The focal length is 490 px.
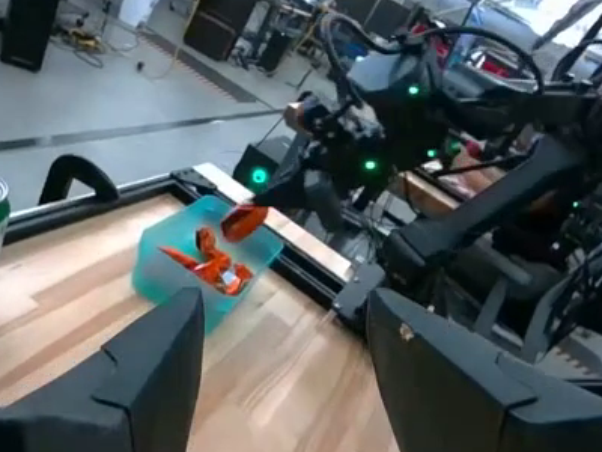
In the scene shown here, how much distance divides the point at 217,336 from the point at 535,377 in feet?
1.63

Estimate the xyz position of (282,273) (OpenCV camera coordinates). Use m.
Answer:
(-0.030, 0.070, 0.723)

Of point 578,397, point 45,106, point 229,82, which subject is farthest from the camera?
point 229,82

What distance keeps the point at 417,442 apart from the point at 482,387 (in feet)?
0.08

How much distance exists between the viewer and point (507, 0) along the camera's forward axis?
461.0 cm

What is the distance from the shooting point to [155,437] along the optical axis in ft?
0.22

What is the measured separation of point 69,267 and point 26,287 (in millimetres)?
58

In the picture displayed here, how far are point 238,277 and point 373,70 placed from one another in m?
0.30

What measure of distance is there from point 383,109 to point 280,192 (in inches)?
5.79

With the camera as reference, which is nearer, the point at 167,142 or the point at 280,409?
the point at 280,409

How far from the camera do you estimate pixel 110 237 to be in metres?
0.58

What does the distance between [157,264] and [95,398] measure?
46.9cm

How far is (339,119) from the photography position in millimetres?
490

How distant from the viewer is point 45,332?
1.379 ft

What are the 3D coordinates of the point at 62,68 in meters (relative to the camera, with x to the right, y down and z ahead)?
(-1.712, -1.130, 3.321)

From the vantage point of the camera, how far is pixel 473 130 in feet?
1.64

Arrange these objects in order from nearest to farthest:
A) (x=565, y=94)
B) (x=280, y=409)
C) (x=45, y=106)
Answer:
(x=280, y=409) < (x=565, y=94) < (x=45, y=106)

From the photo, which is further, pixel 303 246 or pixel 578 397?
pixel 303 246

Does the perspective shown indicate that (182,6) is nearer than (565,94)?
No

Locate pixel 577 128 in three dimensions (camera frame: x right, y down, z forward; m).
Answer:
(0.328, -0.116, 0.621)

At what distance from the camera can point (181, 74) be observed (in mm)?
4665

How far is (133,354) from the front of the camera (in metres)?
0.07

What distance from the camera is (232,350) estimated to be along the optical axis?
534mm
